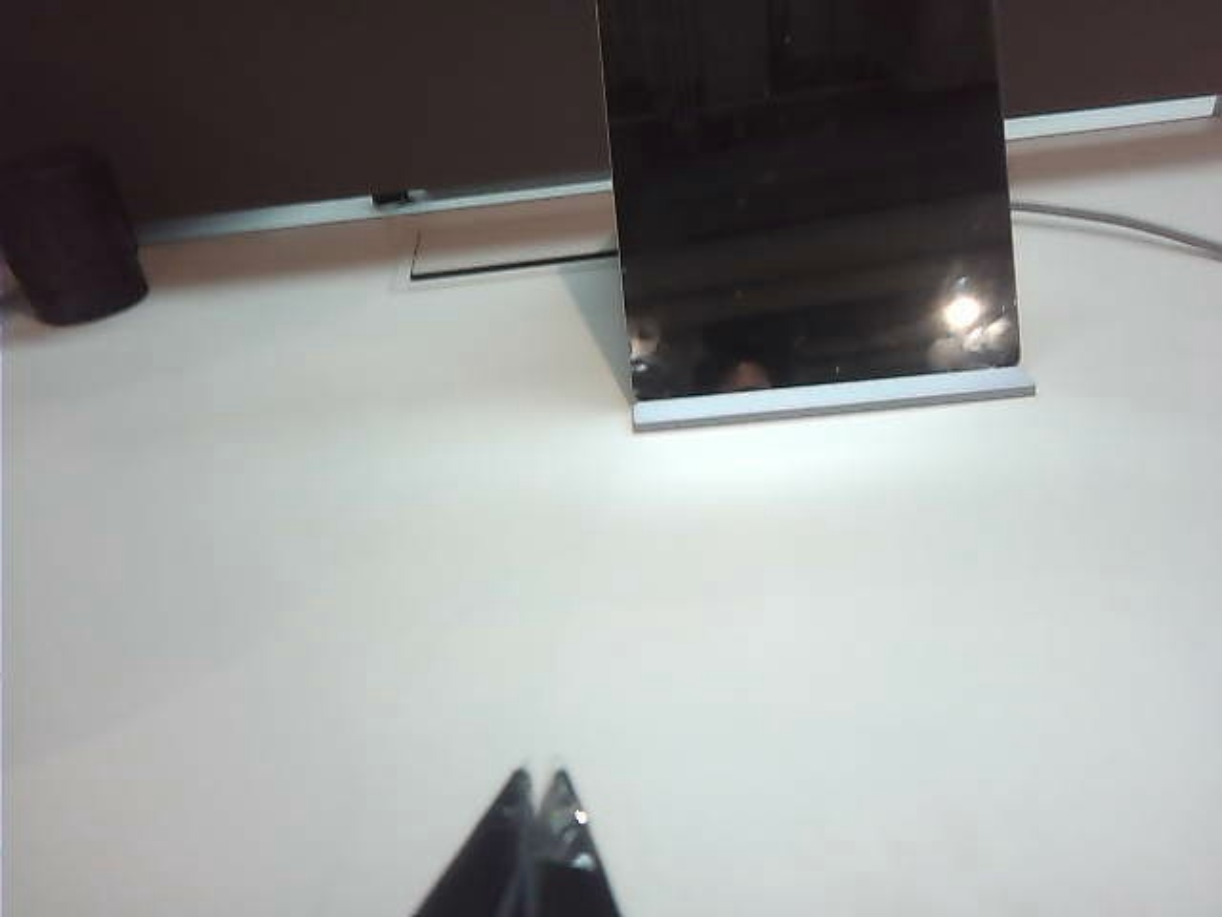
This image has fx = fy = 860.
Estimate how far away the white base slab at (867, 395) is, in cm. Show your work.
True size ≈ 19.7 cm
Edges: (633, 417), (1031, 380)
Apparent size = √((1031 - 633)² + (417 - 380)²) = 400 px
Depth = focal length × true size / apparent size = 860 × 19.7 / 400 = 42.4 cm
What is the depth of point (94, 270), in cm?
59.7
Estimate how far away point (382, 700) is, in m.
0.309
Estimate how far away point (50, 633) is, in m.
0.351
